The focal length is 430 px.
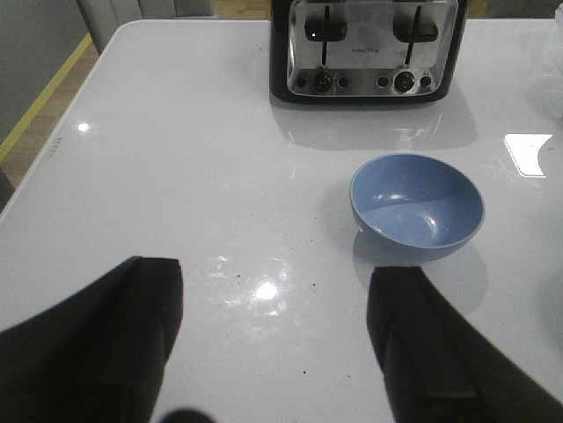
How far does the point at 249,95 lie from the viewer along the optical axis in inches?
26.66

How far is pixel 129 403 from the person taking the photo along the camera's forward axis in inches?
2.93

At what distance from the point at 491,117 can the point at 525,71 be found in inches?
6.16

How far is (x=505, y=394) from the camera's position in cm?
6.9

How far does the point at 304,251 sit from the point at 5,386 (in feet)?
1.35

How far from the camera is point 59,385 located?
70 millimetres

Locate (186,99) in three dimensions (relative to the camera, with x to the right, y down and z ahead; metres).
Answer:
(-0.148, -0.144, 0.672)

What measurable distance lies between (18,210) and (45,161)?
8.7 centimetres

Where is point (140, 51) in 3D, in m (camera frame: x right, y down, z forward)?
(-0.254, -0.251, 0.778)

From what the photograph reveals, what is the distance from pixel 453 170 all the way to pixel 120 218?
37.9 cm

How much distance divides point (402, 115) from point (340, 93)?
0.10 metres

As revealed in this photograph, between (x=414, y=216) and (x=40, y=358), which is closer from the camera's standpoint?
(x=40, y=358)

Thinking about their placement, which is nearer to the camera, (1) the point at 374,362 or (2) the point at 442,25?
(1) the point at 374,362

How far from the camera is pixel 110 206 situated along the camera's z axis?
0.52m

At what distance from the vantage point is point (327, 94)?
24.46 inches

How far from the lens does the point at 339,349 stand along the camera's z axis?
0.39m

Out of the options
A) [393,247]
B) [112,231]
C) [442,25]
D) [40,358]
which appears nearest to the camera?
[40,358]

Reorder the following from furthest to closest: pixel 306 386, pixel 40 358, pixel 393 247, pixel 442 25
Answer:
1. pixel 442 25
2. pixel 393 247
3. pixel 306 386
4. pixel 40 358

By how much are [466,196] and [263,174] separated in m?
0.24

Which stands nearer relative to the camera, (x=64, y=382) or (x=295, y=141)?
(x=64, y=382)

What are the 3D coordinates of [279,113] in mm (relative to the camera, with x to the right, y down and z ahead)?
(-4, -117, 643)

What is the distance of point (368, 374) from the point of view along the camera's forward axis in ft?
1.23

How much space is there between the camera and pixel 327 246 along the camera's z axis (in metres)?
0.47
